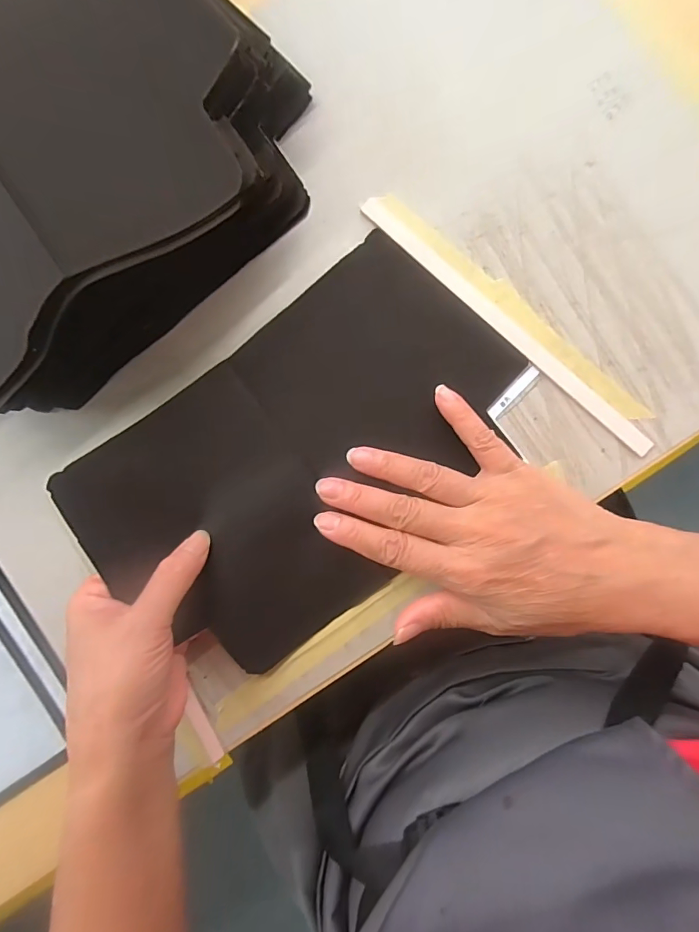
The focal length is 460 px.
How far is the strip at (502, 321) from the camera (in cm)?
27.1
